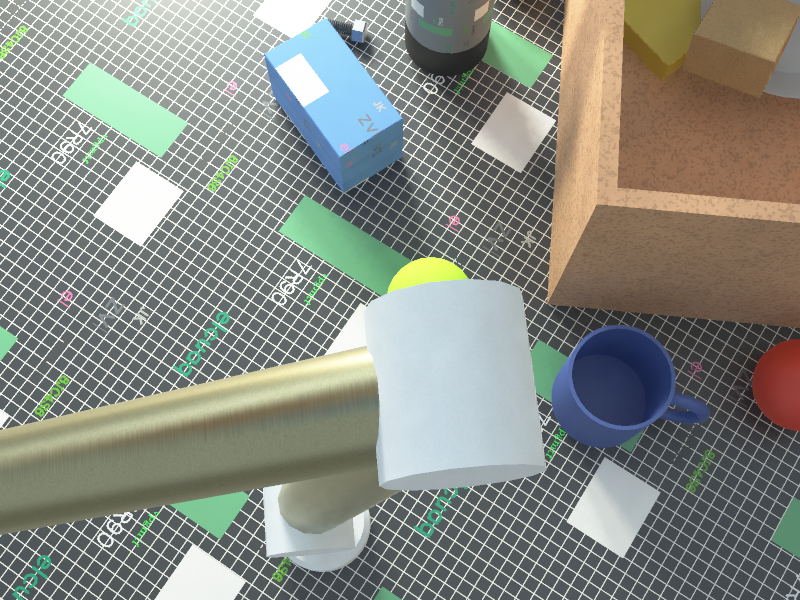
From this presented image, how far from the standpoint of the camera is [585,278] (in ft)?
2.562

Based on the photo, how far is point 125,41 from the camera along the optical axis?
0.924m

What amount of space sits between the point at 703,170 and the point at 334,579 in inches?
18.38

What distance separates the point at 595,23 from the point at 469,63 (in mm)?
195

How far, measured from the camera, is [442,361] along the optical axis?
1.050ft

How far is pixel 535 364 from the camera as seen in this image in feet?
2.748

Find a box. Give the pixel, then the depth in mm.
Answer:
[335,104], 825 mm

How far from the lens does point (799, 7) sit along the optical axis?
84.2 centimetres

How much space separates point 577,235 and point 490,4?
0.781 feet

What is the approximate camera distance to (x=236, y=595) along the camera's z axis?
78.3 centimetres

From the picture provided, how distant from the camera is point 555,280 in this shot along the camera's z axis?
0.812m

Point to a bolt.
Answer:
(351, 29)

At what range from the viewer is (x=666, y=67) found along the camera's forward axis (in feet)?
2.919

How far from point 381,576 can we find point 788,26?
0.549 metres

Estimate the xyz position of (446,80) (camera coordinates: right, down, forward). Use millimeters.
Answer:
(42, -198, 914)

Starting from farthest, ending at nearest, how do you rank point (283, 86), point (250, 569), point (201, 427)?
point (283, 86)
point (250, 569)
point (201, 427)

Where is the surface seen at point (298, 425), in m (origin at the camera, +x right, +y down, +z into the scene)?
(-0.034, 0.043, 0.344)

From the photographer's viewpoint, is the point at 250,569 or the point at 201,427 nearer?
the point at 201,427
